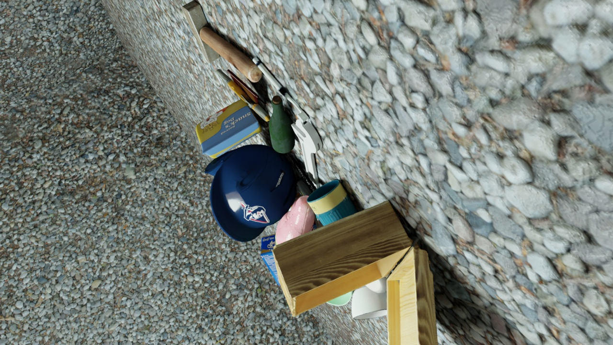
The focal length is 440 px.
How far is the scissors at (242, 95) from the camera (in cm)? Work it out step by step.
Edge pixels: (217, 69), (269, 118)
True size across the line of sight: about 17.1 cm
Apparent size = sqrt((269 - 217)^2 + (118 - 69)^2) = 71 px
Depth = focal length * true size / apparent size = 440 * 17.1 / 71 = 106.0 cm
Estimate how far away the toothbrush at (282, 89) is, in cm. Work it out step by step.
Edge pixels: (255, 56), (310, 120)
True size across the line of sight: about 17.2 cm
Apparent size = sqrt((310 - 255)^2 + (120 - 56)^2) = 84 px
Depth = focal length * true size / apparent size = 440 * 17.2 / 84 = 90.1 cm
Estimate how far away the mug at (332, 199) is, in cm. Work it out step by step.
Edge pixels: (320, 186), (339, 219)
True size across the line of sight: about 8.4 cm
Apparent size = sqrt((339 - 320)^2 + (219 - 186)^2) = 38 px
Depth = focal length * true size / apparent size = 440 * 8.4 / 38 = 97.3 cm
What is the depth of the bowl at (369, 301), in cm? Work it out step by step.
Edge pixels: (351, 303), (386, 303)
True size across the line of sight: about 8.9 cm
Apparent size = 386 - 351 = 35 px
Depth = focal length * true size / apparent size = 440 * 8.9 / 35 = 111.9 cm
